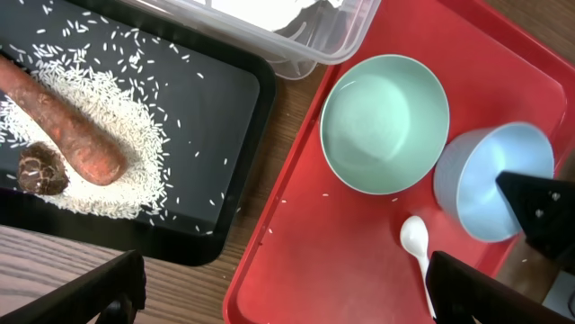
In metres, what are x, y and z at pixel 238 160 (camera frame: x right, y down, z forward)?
(-0.047, -0.002, 0.278)

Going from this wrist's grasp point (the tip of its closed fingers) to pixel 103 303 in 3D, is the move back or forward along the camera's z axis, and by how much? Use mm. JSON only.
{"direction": "back", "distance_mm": 20}

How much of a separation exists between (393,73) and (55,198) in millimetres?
323

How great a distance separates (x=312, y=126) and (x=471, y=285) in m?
0.223

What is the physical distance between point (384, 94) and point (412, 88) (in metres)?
0.027

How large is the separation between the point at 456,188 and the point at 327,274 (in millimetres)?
162

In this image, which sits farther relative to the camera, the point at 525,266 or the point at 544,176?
the point at 525,266

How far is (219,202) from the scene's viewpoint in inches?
11.23

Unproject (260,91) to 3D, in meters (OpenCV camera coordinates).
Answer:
(-0.025, -0.065, 0.268)

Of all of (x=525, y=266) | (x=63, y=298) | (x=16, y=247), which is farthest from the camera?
(x=525, y=266)

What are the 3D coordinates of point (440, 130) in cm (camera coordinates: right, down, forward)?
(14.0, -2.9, 26.6)

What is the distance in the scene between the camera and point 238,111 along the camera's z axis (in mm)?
270

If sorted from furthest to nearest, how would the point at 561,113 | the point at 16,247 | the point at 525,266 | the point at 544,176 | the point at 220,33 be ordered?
the point at 525,266
the point at 561,113
the point at 544,176
the point at 16,247
the point at 220,33

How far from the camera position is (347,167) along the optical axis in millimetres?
293

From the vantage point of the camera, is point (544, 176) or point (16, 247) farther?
point (544, 176)

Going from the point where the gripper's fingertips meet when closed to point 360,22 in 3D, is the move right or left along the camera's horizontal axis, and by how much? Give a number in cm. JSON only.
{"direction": "right", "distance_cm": 4.3}

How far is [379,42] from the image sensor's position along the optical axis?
280 mm

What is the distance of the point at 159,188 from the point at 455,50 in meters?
0.323

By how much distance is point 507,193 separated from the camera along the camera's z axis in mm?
315

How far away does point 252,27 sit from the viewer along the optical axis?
0.162 meters

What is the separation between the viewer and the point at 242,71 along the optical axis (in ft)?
0.861

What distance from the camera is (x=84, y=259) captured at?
0.277 metres

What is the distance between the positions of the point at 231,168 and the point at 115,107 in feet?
0.369

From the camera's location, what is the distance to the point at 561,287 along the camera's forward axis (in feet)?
1.305

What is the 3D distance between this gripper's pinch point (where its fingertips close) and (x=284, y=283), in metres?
0.245

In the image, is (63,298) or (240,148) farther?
(240,148)

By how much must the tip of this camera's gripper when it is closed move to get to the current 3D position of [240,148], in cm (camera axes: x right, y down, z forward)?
(-4.4, -4.7, 18.2)
